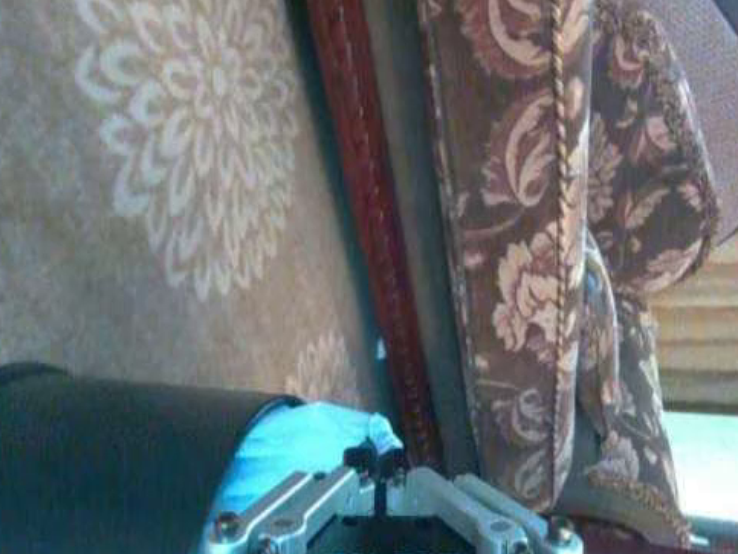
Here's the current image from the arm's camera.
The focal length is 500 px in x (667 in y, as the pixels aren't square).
[request] I want the depth gap: how far behind the spot at (401, 339) is the spot at (682, 290), in centimeters? Answer in JSON.
[reply] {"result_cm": 161.0}
[request] What depth does the camera see the spot at (358, 299) at, in centimeters? Answer in JSON.
[reply] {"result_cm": 111.9}
[request] what depth is the spot at (564, 302) at
[centimeters] Answer in JSON.
[reply] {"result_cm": 85.6}
[request] What's the distance to the spot at (462, 243) from the camera position, in centimeters? Answer in JSON.
[reply] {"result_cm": 79.4}
[request] The spot at (728, 215) vs the spot at (564, 492), which is nearer the lens? Answer in JSON.
[reply] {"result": "spot at (564, 492)"}
[request] Length of the straight line joining the spot at (358, 299) and the spot at (682, 290), in centimeters? Answer in JSON.
[reply] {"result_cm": 229.1}
